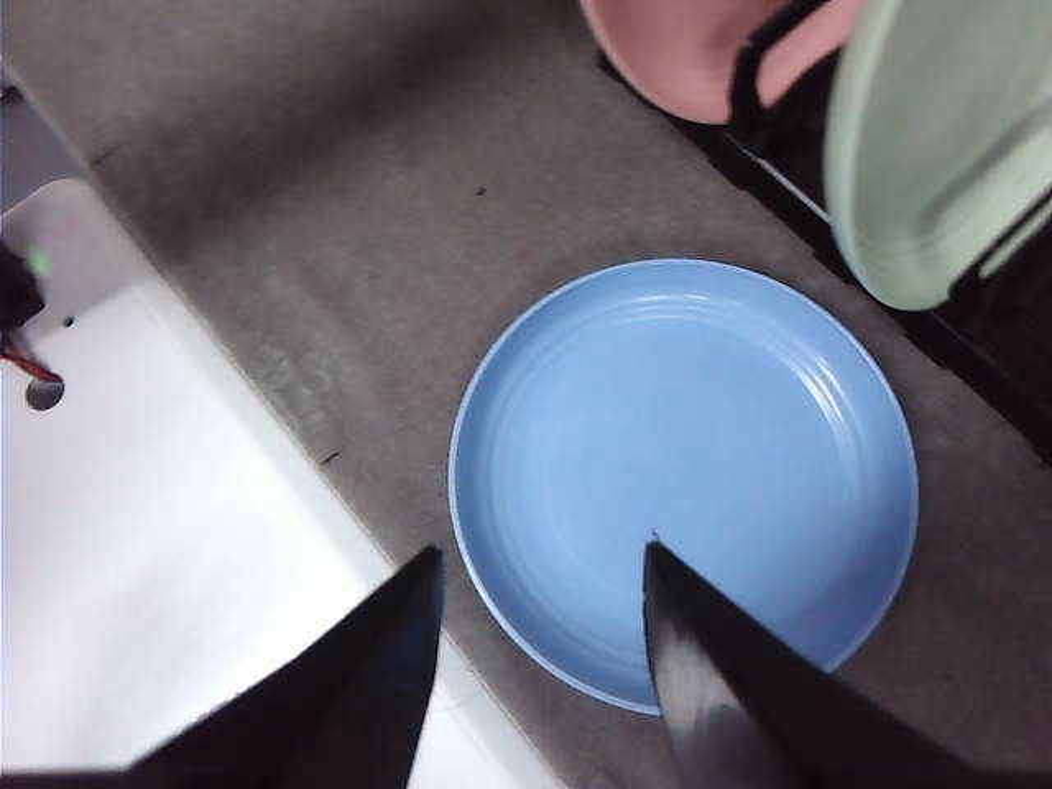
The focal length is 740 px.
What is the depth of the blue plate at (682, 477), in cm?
31.7
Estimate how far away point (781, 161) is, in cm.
35.8
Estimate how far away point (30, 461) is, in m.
0.363
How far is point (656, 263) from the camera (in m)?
0.353
